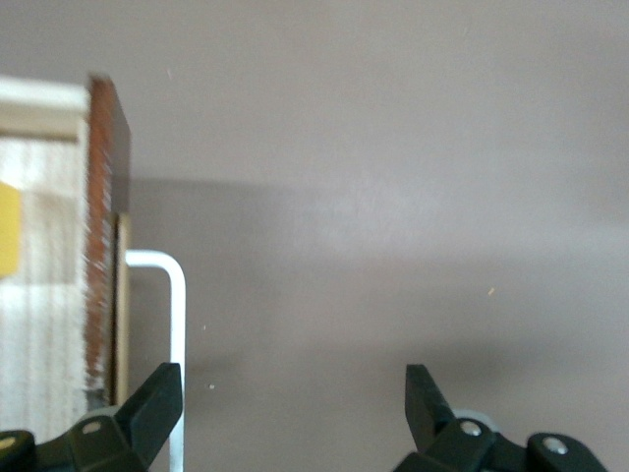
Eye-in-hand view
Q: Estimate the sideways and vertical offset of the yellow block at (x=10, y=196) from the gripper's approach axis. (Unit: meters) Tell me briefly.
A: Move the gripper 0.161 meters left and 0.082 meters up.
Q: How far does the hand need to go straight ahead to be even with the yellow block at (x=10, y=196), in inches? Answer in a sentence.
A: Measured along the approach axis, the fingertips are short of the yellow block at (x=10, y=196) by 2.1 inches.
